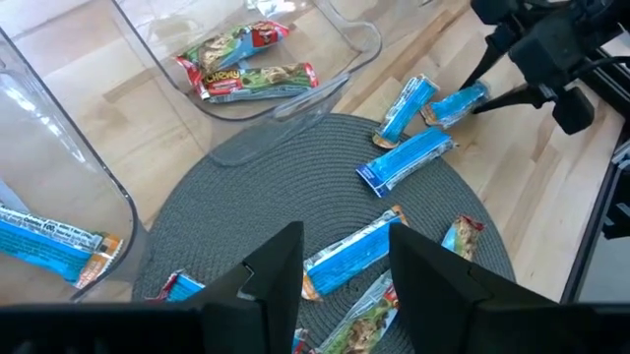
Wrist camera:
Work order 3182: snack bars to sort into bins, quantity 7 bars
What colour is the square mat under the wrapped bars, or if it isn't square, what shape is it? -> Round
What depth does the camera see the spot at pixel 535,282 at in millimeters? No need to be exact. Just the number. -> 358
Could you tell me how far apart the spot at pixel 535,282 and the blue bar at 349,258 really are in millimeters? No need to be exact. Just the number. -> 232
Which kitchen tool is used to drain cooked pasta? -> A colander
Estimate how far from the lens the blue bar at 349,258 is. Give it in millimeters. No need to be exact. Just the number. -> 290
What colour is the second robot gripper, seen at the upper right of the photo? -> Black
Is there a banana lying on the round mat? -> No, there is no banana on the mat.
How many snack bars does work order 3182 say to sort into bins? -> Work order 3182 says to sort 7 bars.
